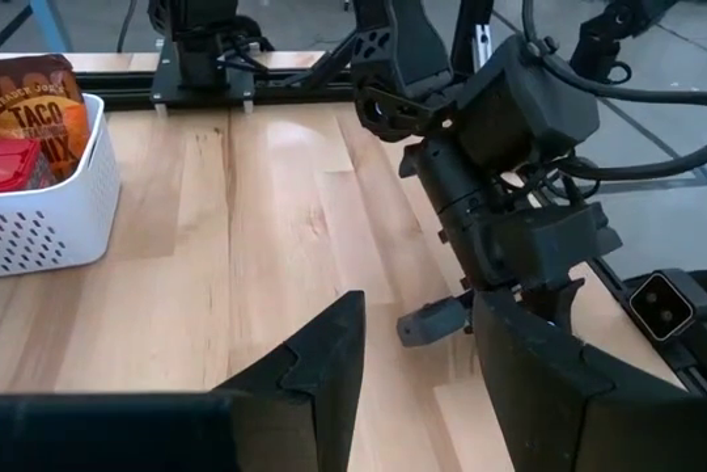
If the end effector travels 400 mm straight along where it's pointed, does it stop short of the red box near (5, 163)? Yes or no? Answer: No.
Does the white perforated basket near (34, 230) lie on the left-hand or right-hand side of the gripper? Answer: Left.
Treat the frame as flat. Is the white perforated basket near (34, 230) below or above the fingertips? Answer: Above.
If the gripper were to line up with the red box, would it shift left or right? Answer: Left.
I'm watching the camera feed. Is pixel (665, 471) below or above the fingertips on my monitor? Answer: Below.
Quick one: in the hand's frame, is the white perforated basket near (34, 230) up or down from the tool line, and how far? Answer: 44 mm down.
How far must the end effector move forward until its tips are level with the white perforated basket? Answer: Approximately 196 mm.
